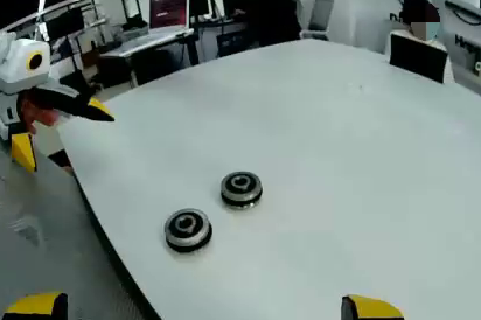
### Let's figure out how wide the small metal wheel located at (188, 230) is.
That'd be about 0.043 meters.

